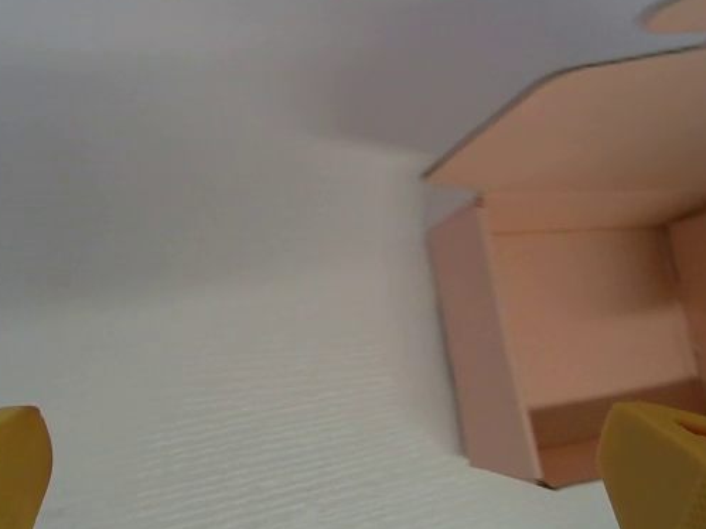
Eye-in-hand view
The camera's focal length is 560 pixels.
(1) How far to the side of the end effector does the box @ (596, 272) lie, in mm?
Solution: Something like 140 millimetres right.
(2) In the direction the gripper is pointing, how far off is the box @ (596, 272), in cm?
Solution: Looks like 17.7 centimetres.
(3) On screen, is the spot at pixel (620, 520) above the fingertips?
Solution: No.
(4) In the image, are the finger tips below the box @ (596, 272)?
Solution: Yes.
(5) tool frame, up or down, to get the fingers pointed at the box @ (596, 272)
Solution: It's down.
